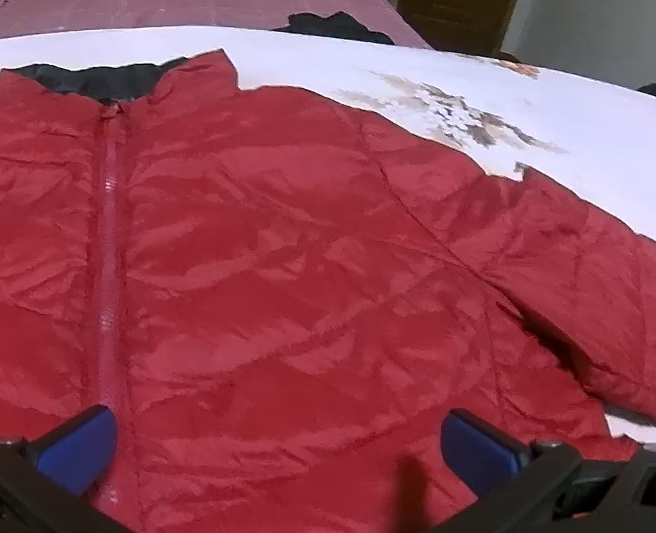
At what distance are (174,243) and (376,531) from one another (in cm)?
15.3

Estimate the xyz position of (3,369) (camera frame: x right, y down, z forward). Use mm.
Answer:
(-124, 39, 160)

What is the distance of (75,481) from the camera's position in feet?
0.33

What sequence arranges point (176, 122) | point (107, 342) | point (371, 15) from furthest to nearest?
point (371, 15) > point (176, 122) > point (107, 342)

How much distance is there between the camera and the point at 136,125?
0.29 m

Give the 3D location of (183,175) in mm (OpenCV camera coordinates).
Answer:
(-77, -49, 259)

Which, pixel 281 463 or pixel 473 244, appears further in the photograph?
pixel 473 244

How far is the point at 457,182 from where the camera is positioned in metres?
0.32

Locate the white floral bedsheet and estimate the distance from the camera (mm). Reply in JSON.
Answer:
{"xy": [594, 121], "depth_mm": 507}

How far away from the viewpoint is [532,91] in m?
0.53

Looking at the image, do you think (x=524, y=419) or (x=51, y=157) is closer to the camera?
(x=524, y=419)

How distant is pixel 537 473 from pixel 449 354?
132 millimetres

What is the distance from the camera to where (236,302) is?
0.21m

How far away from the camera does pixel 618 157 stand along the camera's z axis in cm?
45.1

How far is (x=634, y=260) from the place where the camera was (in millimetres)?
305

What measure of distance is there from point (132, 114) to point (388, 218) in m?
0.18

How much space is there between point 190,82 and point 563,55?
306.0 cm

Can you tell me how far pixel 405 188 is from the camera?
11.99 inches
